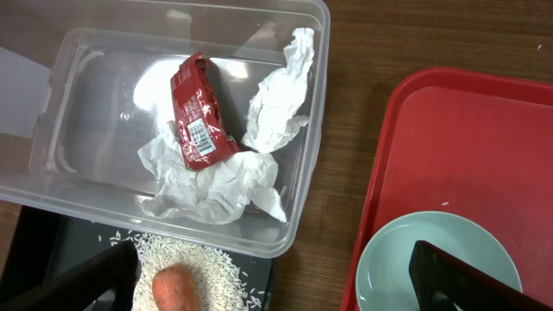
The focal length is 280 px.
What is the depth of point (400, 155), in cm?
27.2
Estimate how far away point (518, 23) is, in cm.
27.4
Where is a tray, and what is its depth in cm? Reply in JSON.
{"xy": [463, 160], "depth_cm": 26.4}
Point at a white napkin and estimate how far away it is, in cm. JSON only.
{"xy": [273, 128], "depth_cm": 25.4}
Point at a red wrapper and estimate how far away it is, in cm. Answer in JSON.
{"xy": [208, 146], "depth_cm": 26.3}
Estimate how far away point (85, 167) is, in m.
0.319
